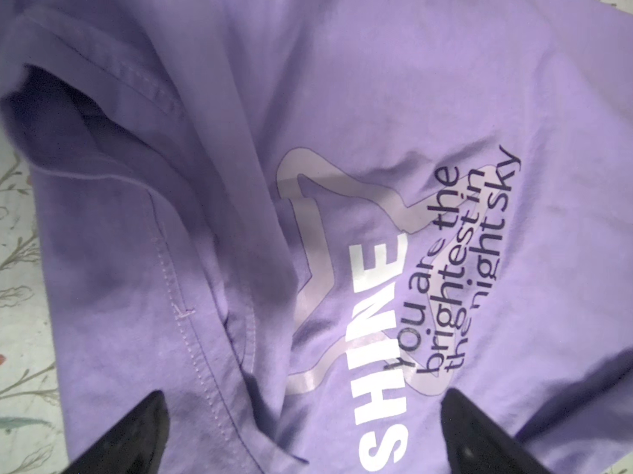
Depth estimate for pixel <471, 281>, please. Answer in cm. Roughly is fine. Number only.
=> 19
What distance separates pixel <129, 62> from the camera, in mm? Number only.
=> 112
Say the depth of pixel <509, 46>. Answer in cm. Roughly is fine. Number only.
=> 18
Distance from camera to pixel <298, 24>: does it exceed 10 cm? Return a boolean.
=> true
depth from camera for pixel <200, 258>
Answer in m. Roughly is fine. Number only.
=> 0.14
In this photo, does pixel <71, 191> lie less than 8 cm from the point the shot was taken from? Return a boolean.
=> false
